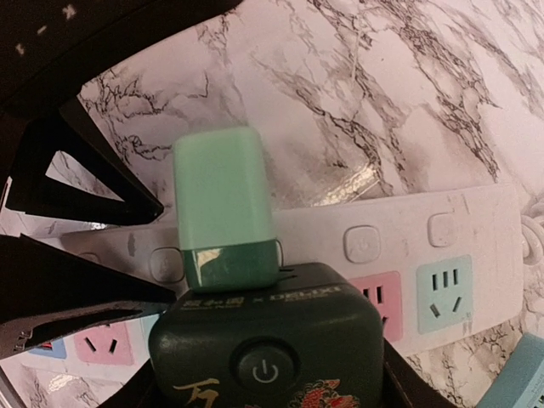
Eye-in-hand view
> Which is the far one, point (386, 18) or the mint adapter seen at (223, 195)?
point (386, 18)
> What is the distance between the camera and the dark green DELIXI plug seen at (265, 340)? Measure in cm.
5.8 cm
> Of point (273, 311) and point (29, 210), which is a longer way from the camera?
point (29, 210)
